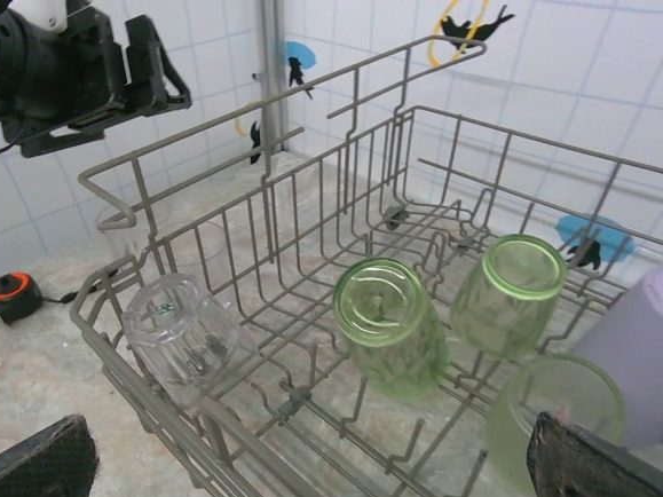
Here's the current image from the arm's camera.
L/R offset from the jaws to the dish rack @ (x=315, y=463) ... right by 0.3 inches
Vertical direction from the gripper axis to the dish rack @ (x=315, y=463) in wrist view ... down
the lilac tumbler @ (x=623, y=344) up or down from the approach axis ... down
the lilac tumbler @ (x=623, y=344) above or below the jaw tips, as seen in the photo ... above
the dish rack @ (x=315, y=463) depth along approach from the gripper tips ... 7.7 inches
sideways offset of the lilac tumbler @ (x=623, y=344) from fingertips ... right by 8.5 inches
